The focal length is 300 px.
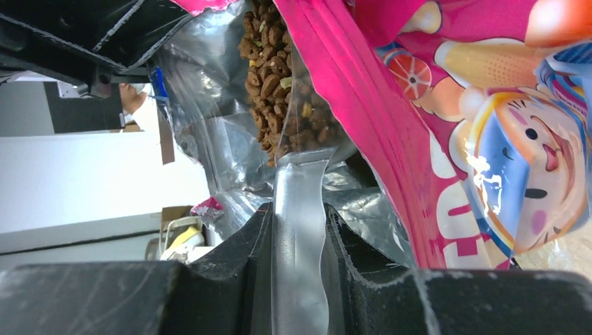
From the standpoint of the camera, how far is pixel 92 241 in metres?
2.51

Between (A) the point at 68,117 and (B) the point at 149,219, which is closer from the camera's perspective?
(A) the point at 68,117

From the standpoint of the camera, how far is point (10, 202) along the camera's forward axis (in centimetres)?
226.0

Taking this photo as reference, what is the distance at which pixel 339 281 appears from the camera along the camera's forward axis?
78mm

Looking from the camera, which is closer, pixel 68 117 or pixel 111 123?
pixel 68 117

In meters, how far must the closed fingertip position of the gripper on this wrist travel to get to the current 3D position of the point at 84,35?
0.16

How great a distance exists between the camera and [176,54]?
0.614 ft

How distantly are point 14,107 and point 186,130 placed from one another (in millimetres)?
3685

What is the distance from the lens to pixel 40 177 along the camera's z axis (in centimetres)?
240.5

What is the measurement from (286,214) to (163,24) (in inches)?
5.22

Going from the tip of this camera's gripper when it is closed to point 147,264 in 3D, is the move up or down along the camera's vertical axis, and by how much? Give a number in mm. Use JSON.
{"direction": "up", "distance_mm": 16}

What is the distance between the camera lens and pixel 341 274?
2.96 inches

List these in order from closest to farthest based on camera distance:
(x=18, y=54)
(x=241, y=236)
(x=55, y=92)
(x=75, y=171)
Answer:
(x=241, y=236)
(x=18, y=54)
(x=55, y=92)
(x=75, y=171)

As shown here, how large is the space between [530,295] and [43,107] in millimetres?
3789

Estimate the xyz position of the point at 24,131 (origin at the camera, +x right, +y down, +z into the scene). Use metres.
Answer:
(-2.458, -0.357, 2.657)

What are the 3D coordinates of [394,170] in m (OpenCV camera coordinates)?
(0.034, 0.000, 0.110)

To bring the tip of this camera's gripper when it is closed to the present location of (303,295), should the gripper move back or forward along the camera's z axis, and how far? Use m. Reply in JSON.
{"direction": "back", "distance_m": 0.033}

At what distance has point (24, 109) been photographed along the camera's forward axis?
2.78m

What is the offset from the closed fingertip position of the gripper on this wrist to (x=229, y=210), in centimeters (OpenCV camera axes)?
(-4.5, -0.1, 4.7)

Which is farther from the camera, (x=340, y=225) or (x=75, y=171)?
(x=75, y=171)

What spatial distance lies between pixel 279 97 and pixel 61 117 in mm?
1249

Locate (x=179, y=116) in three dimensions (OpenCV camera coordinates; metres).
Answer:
(-0.079, -0.036, 0.197)

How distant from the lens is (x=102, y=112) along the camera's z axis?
3.704 ft

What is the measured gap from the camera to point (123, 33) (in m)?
0.17

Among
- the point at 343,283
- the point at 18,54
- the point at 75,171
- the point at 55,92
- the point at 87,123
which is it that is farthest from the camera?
the point at 75,171

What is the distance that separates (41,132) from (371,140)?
352.2 centimetres

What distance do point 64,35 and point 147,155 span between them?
2890mm
